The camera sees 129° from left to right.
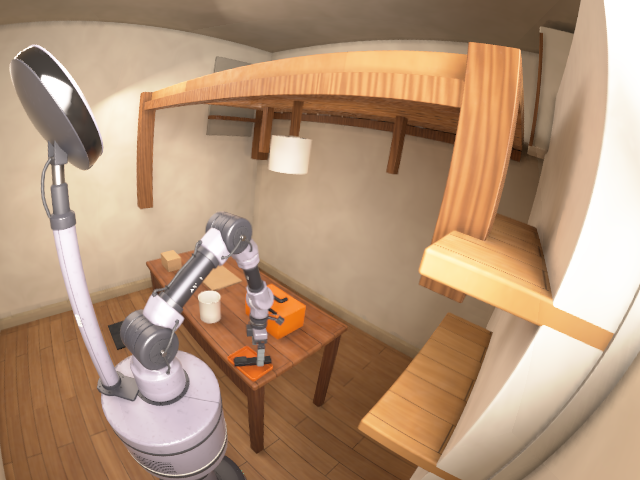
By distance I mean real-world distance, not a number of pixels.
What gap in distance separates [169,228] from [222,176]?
0.82m

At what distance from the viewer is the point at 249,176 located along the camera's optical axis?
3.25 metres

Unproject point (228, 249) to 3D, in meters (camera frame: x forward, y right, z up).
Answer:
(0.679, -0.227, -0.024)

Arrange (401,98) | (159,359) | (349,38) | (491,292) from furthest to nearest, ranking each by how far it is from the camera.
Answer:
(349,38), (401,98), (159,359), (491,292)

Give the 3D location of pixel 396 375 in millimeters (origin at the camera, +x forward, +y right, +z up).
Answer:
(2053, 617, -1093)

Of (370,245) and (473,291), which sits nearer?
(473,291)

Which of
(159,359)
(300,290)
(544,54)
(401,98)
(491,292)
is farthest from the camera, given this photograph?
(300,290)

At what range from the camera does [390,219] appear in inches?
90.34

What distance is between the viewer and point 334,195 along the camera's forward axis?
262.4 cm

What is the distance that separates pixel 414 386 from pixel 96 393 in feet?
6.56

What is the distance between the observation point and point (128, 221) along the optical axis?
228.8 cm

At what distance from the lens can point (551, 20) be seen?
79.7 cm

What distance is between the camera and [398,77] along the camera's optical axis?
60.2 cm

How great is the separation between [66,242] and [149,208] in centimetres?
238.1

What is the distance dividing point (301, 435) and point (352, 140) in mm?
2309

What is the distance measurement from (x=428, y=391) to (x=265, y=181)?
292.3 centimetres

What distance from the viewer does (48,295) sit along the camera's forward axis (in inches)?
69.20

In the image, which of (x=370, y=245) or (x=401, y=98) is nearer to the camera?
(x=401, y=98)

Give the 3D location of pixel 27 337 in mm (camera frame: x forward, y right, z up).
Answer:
(1419, -2562, -854)

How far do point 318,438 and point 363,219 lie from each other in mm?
1777

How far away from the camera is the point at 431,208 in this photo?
6.702 ft

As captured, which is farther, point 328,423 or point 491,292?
point 328,423

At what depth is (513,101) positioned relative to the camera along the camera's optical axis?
433 mm
